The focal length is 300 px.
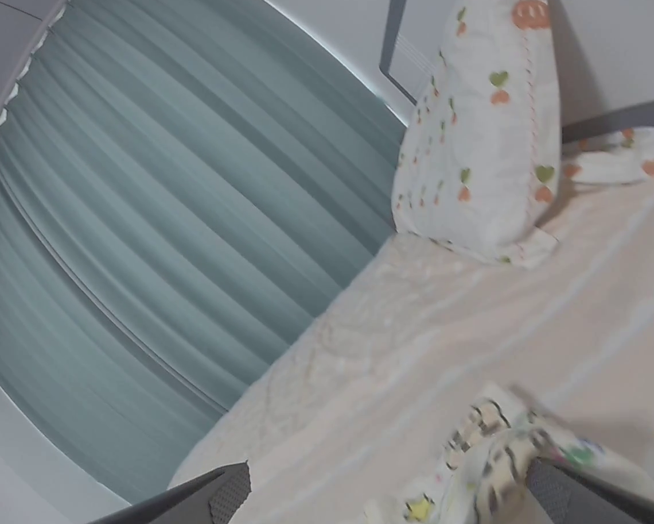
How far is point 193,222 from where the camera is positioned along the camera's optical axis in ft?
4.491

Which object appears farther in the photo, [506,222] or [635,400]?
[506,222]

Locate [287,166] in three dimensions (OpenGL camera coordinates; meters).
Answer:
(-0.178, 0.422, -1.326)

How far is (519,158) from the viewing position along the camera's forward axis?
0.287 metres

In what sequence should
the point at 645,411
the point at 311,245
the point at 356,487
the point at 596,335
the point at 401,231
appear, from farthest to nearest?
the point at 311,245, the point at 401,231, the point at 356,487, the point at 596,335, the point at 645,411

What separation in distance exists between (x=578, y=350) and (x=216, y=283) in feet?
4.712

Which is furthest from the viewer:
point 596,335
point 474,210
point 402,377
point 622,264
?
point 474,210

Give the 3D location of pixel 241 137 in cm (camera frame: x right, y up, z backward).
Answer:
(-38.8, 55.5, -130.9)

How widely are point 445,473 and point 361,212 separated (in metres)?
1.269

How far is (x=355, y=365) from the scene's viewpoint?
16.85 inches

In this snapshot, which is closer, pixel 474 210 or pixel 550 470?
pixel 550 470

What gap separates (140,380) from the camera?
151.5 cm

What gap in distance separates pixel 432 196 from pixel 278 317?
107.7 centimetres

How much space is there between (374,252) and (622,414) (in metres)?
1.287

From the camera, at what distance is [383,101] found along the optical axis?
1.235 m

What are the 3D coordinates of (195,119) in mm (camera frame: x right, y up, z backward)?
(-608, 657, -1303)

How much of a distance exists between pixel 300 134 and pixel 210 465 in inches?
51.29

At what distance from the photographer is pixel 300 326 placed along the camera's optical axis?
1411 millimetres

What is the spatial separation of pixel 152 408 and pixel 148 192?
1202mm

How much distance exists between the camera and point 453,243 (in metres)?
0.446

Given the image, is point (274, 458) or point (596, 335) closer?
point (596, 335)

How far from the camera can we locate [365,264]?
135.8 cm

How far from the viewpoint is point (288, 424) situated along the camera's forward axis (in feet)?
1.562
